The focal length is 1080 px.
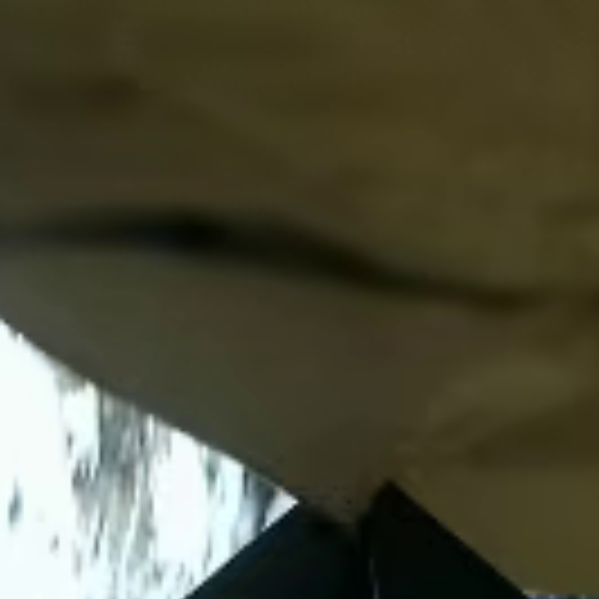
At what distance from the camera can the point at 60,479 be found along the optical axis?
291 mm

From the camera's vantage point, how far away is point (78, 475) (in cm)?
29.4

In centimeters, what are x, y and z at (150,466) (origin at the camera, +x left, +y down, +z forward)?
(4.2, 4.7, 30.6)

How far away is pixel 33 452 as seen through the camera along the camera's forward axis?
0.287 metres

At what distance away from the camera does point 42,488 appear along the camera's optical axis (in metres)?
0.288

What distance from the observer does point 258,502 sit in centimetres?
32.3

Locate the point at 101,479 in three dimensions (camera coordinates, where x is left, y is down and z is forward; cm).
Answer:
(5.4, 5.0, 29.7)

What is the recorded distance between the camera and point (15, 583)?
11.12 inches

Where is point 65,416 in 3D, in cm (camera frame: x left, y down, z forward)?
(6.3, 3.2, 29.3)

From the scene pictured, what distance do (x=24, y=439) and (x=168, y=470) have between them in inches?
1.71

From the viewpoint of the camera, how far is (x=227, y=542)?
12.47 inches

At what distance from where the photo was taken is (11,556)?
0.282 metres

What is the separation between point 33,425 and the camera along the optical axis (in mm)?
288
